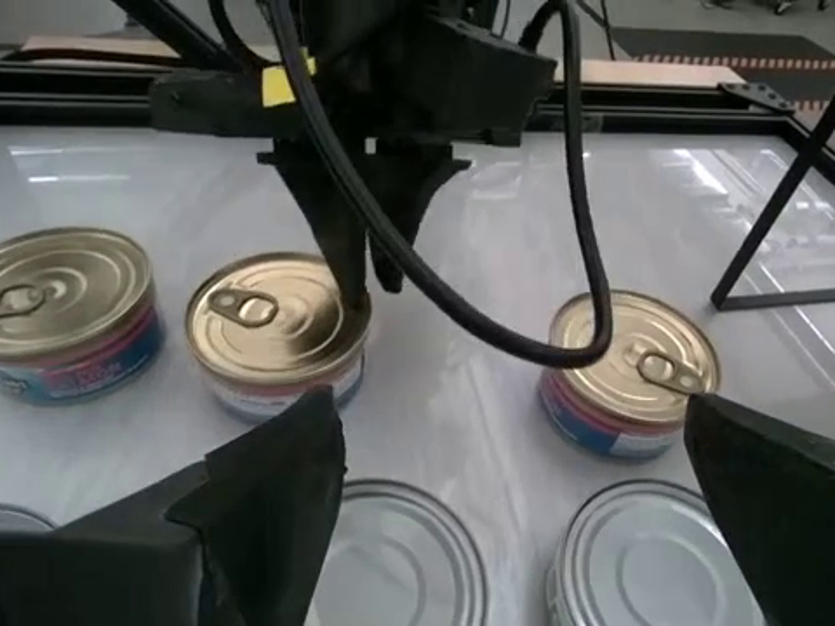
### Which way, right or left, is the correct direction to pan the camera to centre the top tin @ 44,293?
left

### Is the pixel column number of the top tin @ 44,293 lower than that of the image's centre column?
yes

